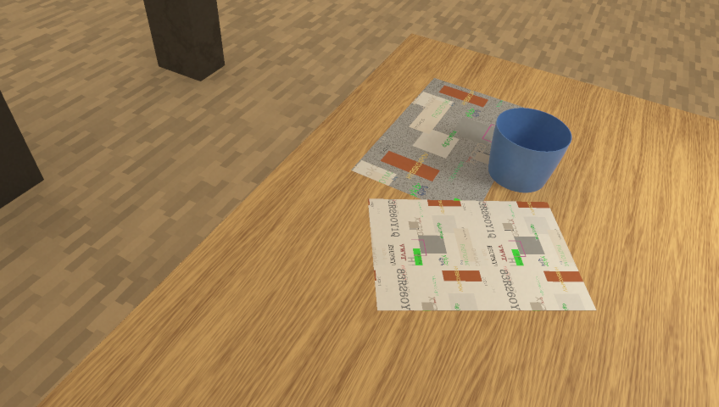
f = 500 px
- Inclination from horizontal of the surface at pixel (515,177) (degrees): 82
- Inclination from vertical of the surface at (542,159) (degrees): 4
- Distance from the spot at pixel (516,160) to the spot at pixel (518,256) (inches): 6.1
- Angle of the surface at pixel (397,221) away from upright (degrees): 90
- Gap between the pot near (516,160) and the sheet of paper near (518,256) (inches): 0.8
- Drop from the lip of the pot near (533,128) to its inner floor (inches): 3.6
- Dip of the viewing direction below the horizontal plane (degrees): 44
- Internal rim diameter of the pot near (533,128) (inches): 4.7
